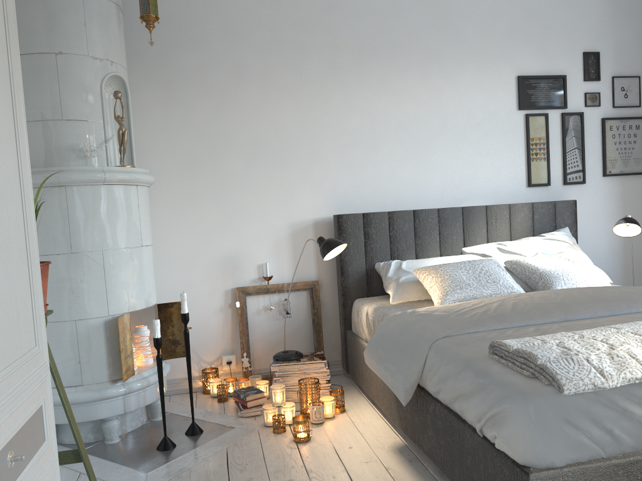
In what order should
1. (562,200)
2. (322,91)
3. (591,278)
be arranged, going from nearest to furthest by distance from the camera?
(591,278) < (322,91) < (562,200)

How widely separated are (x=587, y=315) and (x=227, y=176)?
2.17 metres

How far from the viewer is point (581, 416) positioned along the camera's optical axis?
5.06ft

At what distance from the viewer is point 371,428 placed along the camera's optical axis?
8.93 feet

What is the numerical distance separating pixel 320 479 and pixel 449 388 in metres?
0.68

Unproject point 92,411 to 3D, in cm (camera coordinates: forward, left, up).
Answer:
(263, 108, -76)

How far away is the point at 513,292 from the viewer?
114 inches

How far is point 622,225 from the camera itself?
11.3 feet

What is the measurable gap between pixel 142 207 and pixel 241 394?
1.14m

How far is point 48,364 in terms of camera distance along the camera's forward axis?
114 centimetres

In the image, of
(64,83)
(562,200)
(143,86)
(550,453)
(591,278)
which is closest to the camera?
(550,453)

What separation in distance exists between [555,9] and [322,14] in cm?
166

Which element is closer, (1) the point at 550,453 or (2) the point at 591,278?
(1) the point at 550,453

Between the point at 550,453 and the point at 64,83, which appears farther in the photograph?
the point at 64,83

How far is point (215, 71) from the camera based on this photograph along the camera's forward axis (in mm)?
3419

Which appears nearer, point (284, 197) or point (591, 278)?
point (591, 278)

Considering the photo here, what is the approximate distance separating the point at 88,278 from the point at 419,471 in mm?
1717

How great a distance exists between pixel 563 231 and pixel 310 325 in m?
1.78

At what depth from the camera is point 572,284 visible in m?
3.02

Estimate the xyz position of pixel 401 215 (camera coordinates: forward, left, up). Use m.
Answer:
(3.53, -0.51, 0.22)

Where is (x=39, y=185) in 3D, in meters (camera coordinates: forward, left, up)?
(2.54, 1.29, 0.30)

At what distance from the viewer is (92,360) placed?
8.65ft

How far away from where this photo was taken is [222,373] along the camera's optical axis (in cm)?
352
